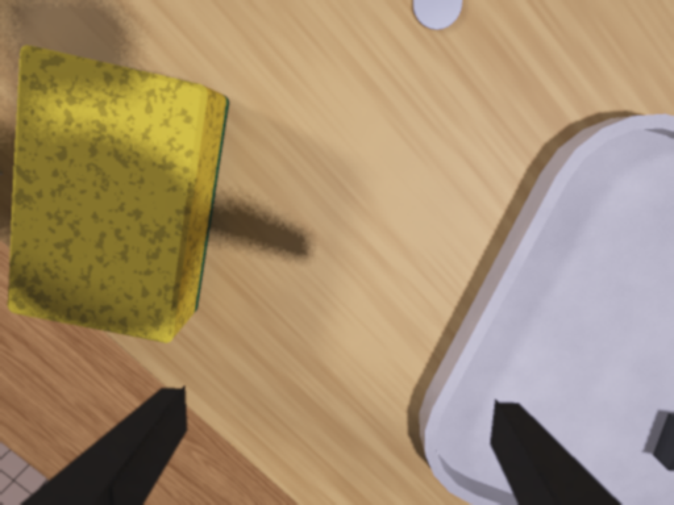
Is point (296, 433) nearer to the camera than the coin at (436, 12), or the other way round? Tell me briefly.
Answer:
Pretty sure it's the coin at (436, 12).
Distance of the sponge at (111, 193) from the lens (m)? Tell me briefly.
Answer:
The camera is 0.179 metres from the sponge at (111, 193).
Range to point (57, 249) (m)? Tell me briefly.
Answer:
0.184 metres, roughly.
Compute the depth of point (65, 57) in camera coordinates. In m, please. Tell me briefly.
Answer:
I'd say 0.167 metres.
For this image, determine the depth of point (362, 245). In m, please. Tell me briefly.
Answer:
It's 0.225 metres away.
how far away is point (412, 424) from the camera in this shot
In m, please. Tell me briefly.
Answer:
Estimated at 0.249 metres.
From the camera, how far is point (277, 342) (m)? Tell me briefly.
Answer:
Estimated at 0.237 metres.
